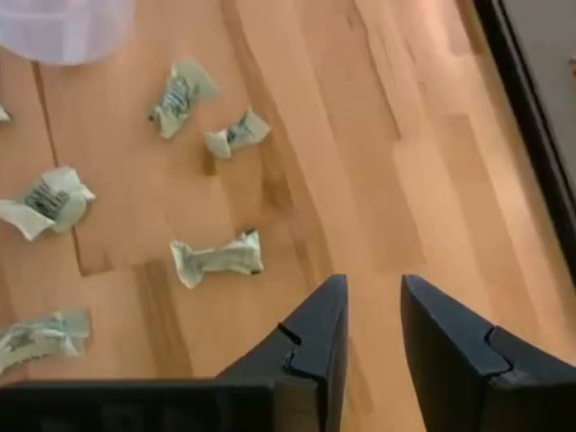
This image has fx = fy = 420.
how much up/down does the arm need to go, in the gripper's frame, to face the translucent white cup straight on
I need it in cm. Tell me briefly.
Just 7.5cm up.

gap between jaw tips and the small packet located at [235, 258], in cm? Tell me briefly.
Around 16.5cm, I'd say.

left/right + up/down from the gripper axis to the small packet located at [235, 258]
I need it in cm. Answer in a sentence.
Move 7.8cm left and 5.2cm down.

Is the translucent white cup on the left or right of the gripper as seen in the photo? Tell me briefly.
The translucent white cup? left.

